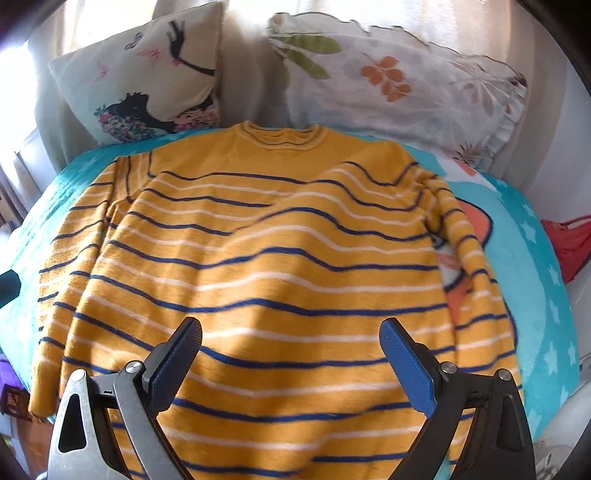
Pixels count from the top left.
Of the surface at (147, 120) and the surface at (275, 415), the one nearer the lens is the surface at (275, 415).
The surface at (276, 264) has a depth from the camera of 0.16 m.
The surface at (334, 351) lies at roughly 0.14 m from the camera.
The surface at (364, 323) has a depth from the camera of 0.15 m.
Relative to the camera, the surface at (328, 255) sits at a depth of 0.17 m.
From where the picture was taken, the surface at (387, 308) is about 0.16 m away.
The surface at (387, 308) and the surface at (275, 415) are 0.11 m apart.
